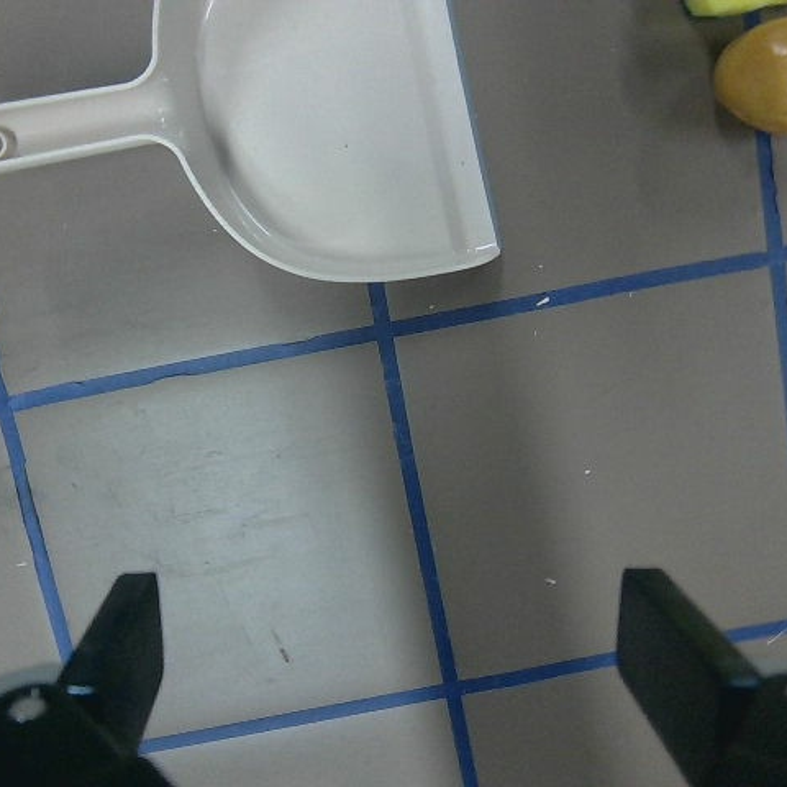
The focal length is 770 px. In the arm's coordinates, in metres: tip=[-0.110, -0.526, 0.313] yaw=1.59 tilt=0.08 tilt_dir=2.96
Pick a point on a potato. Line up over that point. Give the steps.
Potato: at (782, 72)
Spot straight below the gripper: (357, 389)
Gap right in the picture ≈ 0.219 m
Gap up in the picture ≈ 0.169 m
Picture right, in the arm's axes = (cos(yaw), sin(yaw)) = (cos(1.59), sin(1.59)) = (-0.019, 1.000)
Picture up, in the arm's axes = (-sin(yaw), cos(yaw)) = (-1.000, -0.019)
Move = gap right × picture right + gap up × picture up = 0.219 × (-0.019, 1.000) + 0.169 × (-1.000, -0.019) = (-0.173, 0.216) m
Goal = tip + move = (-0.110, -0.526) + (-0.173, 0.216) = (-0.283, -0.310) m
Distance to move = √((-0.173)² + 0.216²) = 0.277 m
Lined up before the move (within 0.02 m)? 0.277 ≥ 0.02, so no
